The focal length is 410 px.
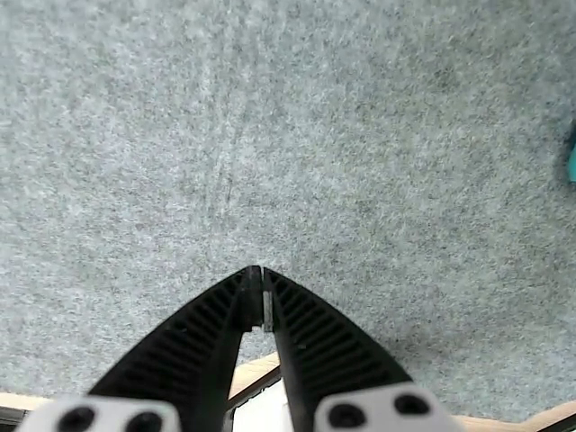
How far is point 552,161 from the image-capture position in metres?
0.20

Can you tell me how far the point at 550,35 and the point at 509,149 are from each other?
0.05 meters

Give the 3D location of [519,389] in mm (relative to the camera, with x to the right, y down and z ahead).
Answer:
(170, 124, 286)

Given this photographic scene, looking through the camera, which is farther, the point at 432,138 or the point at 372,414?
the point at 432,138

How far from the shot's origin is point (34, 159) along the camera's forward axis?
19.8cm

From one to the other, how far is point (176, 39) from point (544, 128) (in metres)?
0.17

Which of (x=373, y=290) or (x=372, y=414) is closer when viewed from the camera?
(x=372, y=414)

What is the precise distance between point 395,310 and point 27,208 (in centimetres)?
21.3

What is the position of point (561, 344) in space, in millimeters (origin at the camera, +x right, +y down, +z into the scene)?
(184, 86, 265)

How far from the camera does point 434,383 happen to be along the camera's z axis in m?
0.28

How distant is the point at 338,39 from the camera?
0.17 metres

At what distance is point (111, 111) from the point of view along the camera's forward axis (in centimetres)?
18.7

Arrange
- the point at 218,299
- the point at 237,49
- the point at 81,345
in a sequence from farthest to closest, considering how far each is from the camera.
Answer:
the point at 81,345, the point at 237,49, the point at 218,299

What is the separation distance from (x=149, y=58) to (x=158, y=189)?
0.06 m

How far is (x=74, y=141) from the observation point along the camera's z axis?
0.636ft

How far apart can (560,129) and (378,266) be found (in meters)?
0.11

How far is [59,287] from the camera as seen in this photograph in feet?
0.78

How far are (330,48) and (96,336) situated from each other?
0.22 meters

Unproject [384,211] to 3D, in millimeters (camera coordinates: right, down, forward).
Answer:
(57, 0, 215)

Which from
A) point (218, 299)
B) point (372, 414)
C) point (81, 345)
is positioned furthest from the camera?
point (81, 345)

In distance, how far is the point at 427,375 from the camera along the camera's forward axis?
0.28 m

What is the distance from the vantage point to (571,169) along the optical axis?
0.20 meters
